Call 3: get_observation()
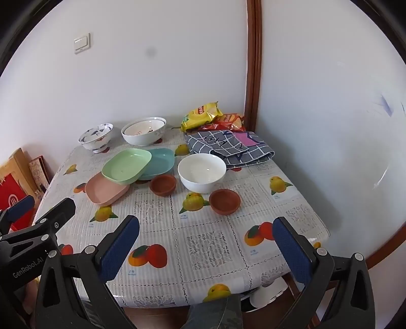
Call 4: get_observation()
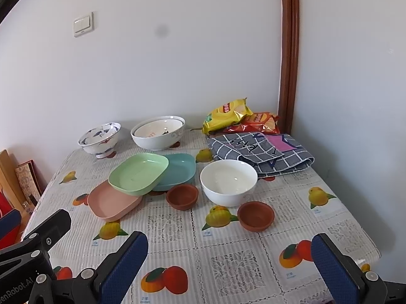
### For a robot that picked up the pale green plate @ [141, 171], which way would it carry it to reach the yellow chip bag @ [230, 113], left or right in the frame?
Right

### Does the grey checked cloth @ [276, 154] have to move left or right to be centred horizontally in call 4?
Left

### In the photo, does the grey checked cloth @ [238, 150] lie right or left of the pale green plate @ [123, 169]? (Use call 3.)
Right

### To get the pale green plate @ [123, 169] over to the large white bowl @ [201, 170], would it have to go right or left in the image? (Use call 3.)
Right

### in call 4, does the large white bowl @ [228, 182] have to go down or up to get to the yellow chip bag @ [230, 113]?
Up

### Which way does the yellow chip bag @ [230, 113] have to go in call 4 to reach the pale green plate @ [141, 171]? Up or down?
Down

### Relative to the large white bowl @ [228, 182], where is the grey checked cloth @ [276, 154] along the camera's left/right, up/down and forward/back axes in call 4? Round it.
Right 14 centimetres, up 8 centimetres, forward 9 centimetres

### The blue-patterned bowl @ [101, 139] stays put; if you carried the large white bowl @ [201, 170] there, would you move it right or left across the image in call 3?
Left

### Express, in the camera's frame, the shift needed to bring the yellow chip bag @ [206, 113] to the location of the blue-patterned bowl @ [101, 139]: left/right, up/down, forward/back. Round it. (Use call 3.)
Left 42 centimetres, down 10 centimetres, back 9 centimetres

